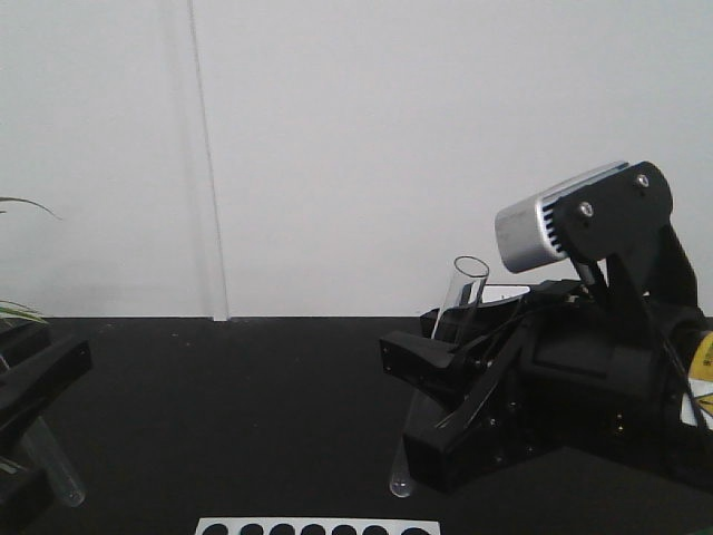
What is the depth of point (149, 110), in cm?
86.0
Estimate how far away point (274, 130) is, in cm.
86.5
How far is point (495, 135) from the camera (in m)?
0.869
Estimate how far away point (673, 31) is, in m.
0.800
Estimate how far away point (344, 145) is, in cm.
87.7
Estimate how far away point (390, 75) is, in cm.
83.2
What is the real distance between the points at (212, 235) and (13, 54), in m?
0.390
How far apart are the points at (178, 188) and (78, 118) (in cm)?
18.2
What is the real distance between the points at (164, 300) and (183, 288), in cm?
4.6
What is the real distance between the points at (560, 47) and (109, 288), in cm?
85.6
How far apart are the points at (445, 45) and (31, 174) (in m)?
0.690
